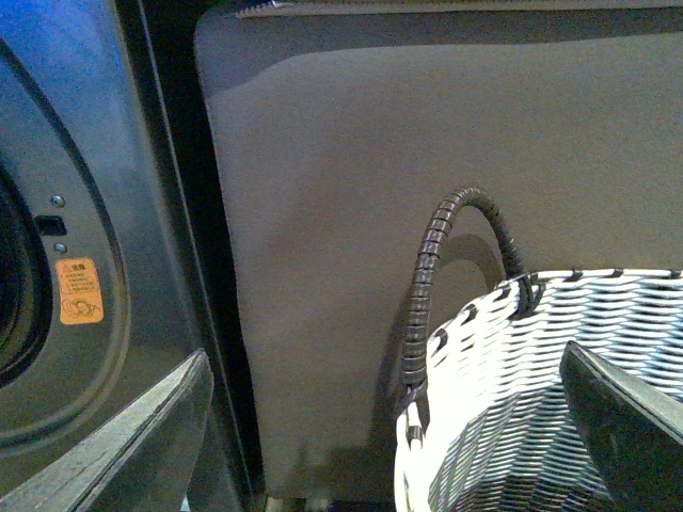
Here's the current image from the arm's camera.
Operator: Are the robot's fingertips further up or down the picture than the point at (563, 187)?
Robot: down
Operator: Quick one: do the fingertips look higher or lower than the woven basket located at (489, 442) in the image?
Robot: higher
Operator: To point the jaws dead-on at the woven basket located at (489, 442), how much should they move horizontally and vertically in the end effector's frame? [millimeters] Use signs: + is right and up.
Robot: +118, -247
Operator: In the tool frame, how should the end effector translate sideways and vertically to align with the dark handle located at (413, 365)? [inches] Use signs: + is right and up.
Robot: +1.0, -2.8
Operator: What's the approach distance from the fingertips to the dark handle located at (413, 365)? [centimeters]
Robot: 7.0
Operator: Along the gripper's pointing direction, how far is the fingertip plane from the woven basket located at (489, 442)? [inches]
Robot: 6.4
